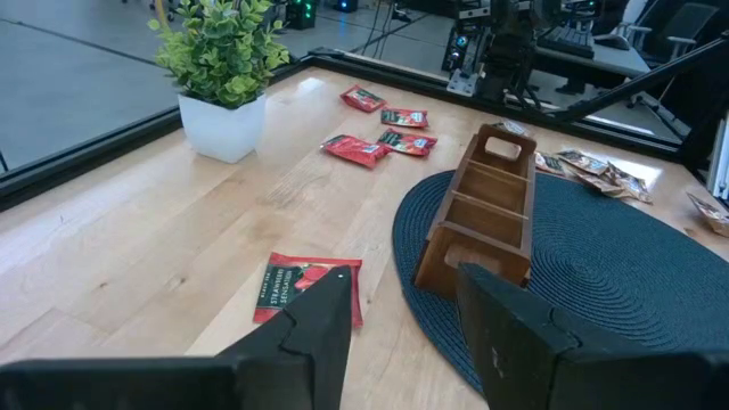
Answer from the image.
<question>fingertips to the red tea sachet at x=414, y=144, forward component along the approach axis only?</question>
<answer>16.6 inches</answer>
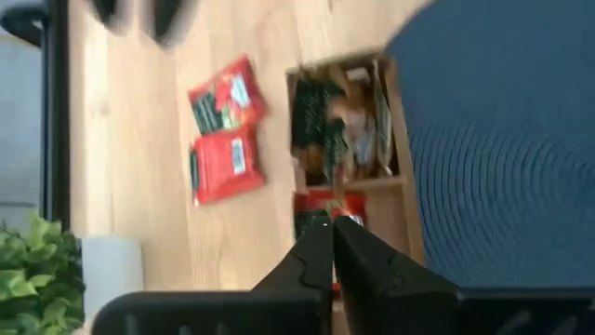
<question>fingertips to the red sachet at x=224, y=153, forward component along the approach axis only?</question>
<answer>6.6 inches</answer>
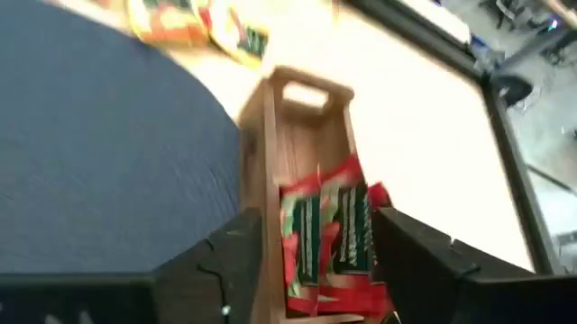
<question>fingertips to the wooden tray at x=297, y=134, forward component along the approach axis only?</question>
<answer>5.8 inches</answer>
